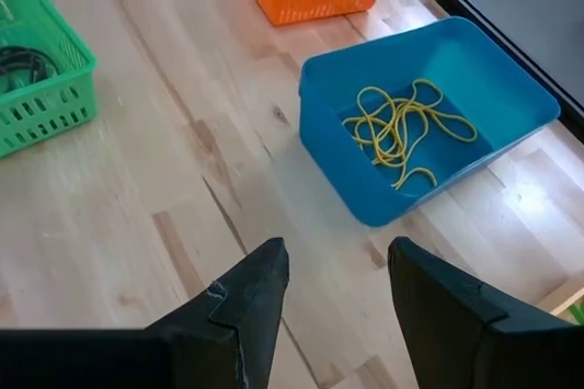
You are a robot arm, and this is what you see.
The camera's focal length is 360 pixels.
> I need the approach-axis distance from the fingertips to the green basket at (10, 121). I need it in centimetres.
12.6
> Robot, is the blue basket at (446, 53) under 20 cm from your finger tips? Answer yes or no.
No
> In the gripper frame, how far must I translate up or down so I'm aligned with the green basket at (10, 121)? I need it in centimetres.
2.1 up
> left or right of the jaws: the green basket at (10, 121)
left
